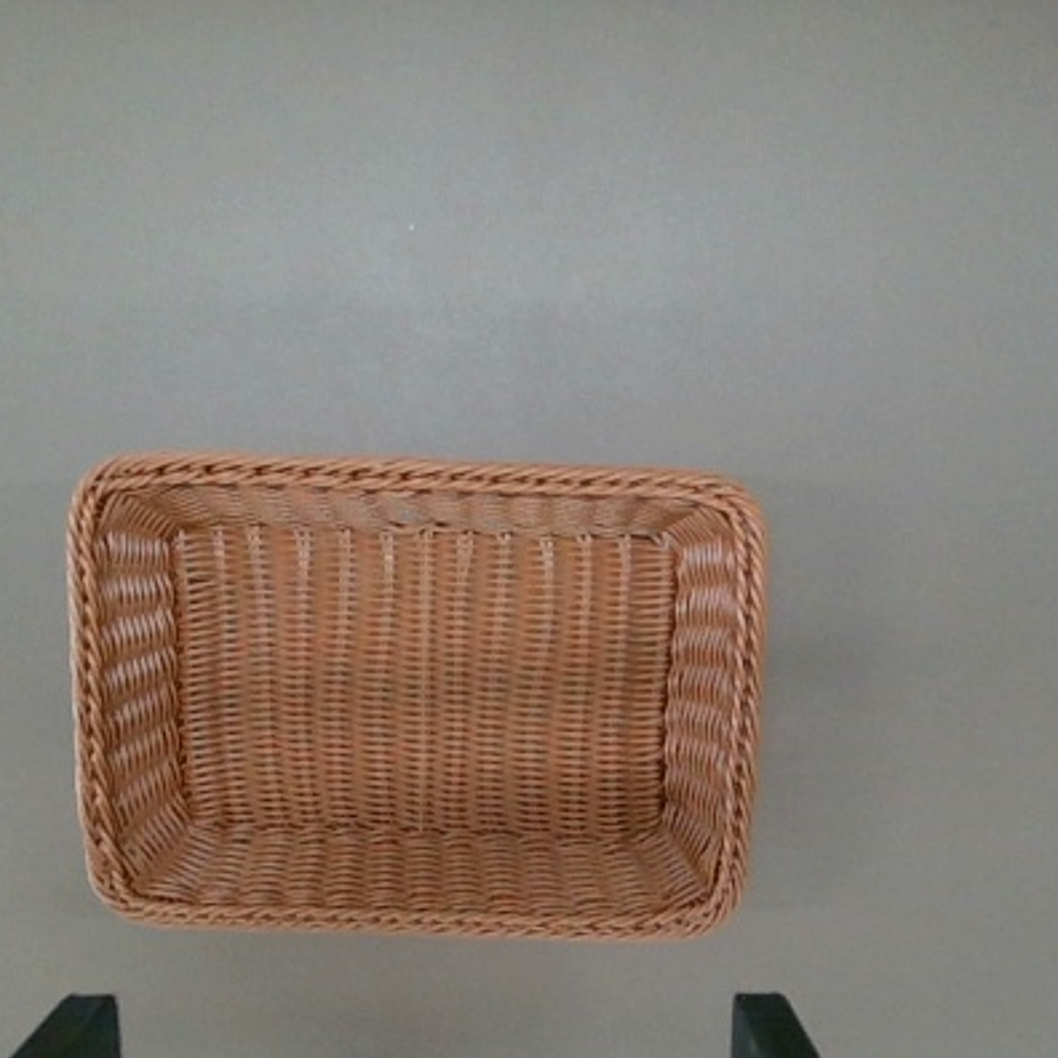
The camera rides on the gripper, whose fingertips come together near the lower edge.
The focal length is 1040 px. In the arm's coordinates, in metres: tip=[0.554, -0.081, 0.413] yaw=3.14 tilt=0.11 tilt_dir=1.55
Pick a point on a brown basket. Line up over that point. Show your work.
Brown basket: at (394, 695)
Going straight down, the gripper lands at: (476, 592)
Error right in the image ≈ -0.047 m
Error up in the image ≈ -0.057 m
Image right, in the arm's axes = (cos(yaw), sin(yaw)) = (cos(3.14), sin(3.14)) = (-1.000, 0.002)
Image up, in the arm's axes = (-sin(yaw), cos(yaw)) = (-0.002, -1.000)
Move = error right * image right + error up * image up = -0.047 * (-1.000, 0.002) + (-0.057) * (-0.002, -1.000) = (0.047, 0.057) m
New position = tip + move = (0.554, -0.081) + (0.047, 0.057) = (0.601, -0.024) m
Length of the move = sqrt(0.047^2 + 0.057^2) = 0.074 m
Lined up before the move (within 0.02 m)? 0.074 >= 0.02, so no
